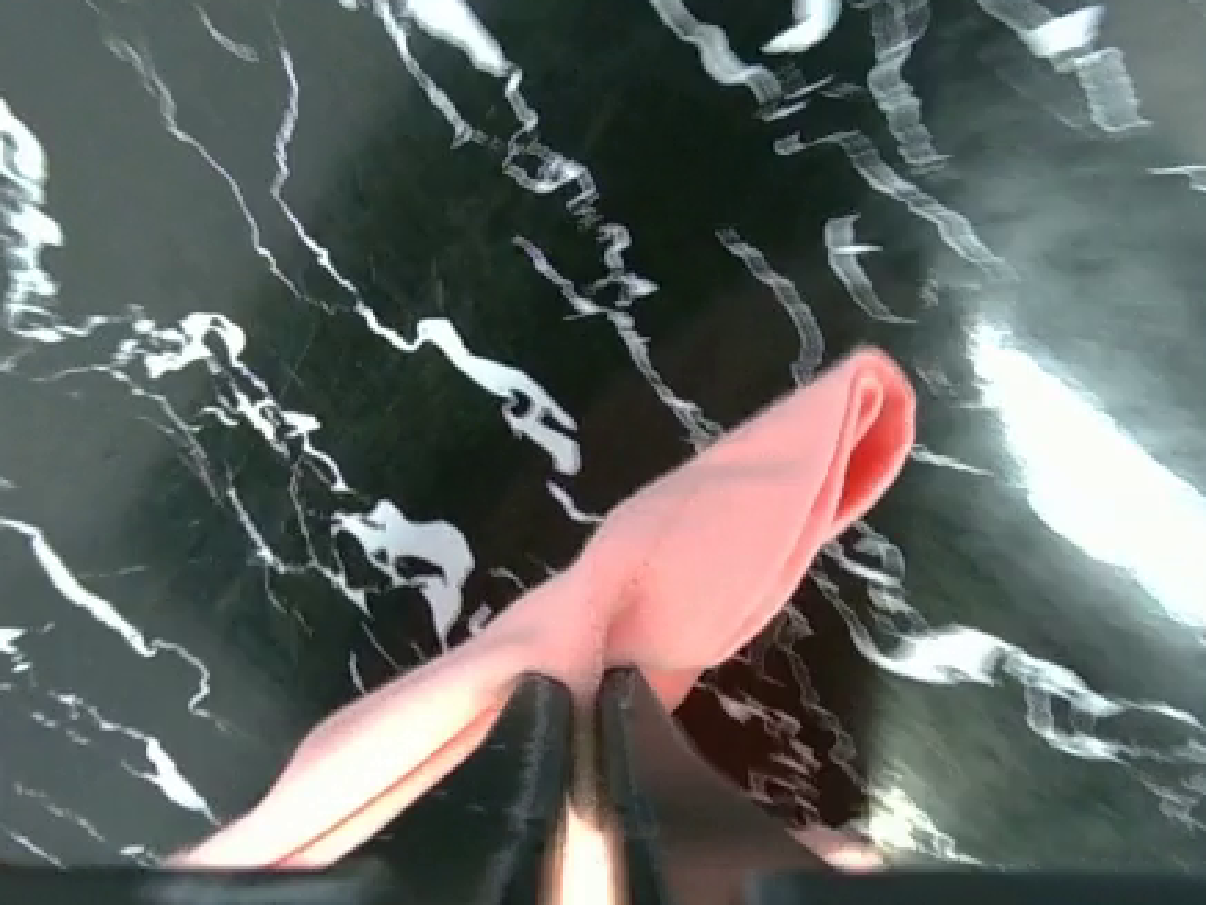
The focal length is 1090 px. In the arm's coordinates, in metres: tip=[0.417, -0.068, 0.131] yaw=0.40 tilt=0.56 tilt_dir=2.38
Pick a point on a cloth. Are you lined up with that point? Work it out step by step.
Cloth: pixel (705, 553)
Spot straight below the gripper: (712, 445)
Error right in the picture ≈ 0.011 m
Error up in the picture ≈ 0.005 m, ignoring height (the point only appears below the landing spot because of the viewpoint)
Picture right, in the arm's axes = (cos(yaw), sin(yaw)) = (cos(0.40), sin(0.40)) = (0.921, 0.389)
Picture up, in the arm's axes = (-sin(yaw), cos(yaw)) = (-0.389, 0.921)
Move = error right × picture right + error up × picture up = 0.011 × (0.921, 0.389) + 0.005 × (-0.389, 0.921) = (0.008, 0.009) m
Goal = tip + move = (0.417, -0.068) + (0.008, 0.009) = (0.425, -0.059) m
Distance to move = √(0.008² + 0.009²) = 0.012 m
Lined up (within 0.02 m)? 0.012 < 0.02, so yes
